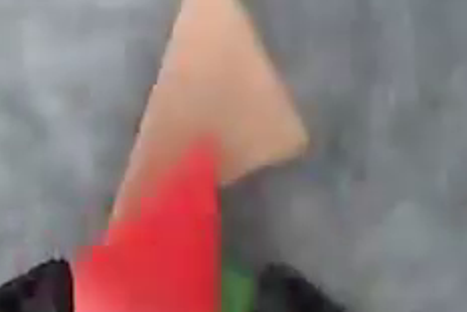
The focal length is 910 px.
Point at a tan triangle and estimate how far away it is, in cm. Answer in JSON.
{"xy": [218, 89], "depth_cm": 14.1}
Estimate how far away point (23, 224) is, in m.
0.151
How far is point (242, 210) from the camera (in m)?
0.152
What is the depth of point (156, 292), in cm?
14.6
